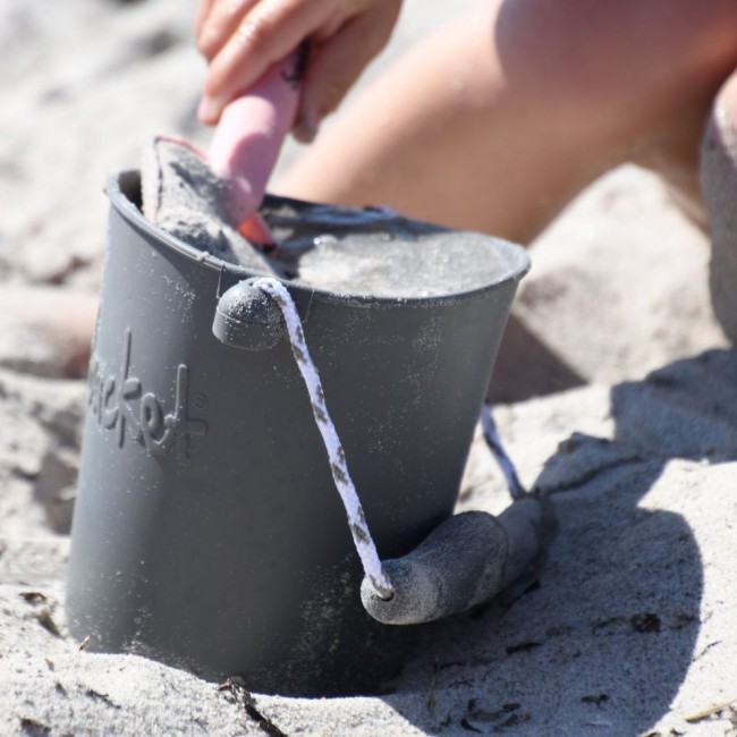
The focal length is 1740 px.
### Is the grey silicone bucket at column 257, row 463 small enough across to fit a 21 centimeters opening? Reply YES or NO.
YES

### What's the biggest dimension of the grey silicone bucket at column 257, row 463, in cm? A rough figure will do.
18 centimeters

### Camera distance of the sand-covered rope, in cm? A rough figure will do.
56 centimeters

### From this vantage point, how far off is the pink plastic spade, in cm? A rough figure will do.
67 centimeters

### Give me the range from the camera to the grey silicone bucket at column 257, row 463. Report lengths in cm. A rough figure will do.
58 centimeters

